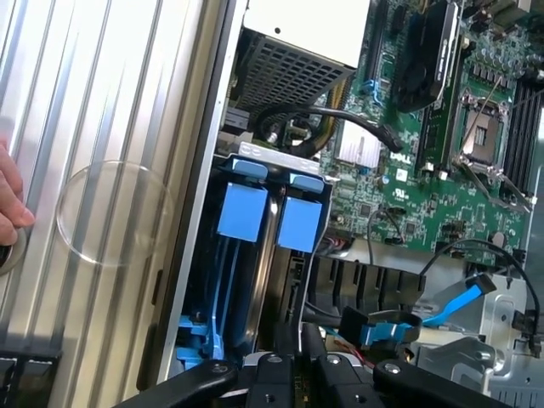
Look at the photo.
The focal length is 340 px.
What's the depth to the point at (x=250, y=233)?
167 millimetres.

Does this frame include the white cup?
No.

How far back from the lens is the point at (x=178, y=120)?
315 millimetres.

Find any disk. Give the pixel, then the depth in mm.
(x=244, y=212), 166 millimetres

